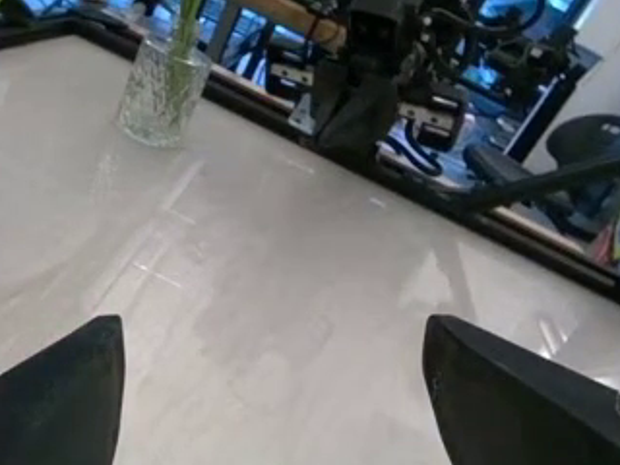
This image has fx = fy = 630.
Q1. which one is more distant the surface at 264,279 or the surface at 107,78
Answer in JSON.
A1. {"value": "surface at 107,78"}

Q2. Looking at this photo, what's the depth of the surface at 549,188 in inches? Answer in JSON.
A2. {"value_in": 29.1}

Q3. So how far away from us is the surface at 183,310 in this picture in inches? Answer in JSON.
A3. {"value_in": 14.2}

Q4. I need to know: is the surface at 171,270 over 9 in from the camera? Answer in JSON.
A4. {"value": true}

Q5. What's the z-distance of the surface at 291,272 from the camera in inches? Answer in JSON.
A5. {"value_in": 18.4}

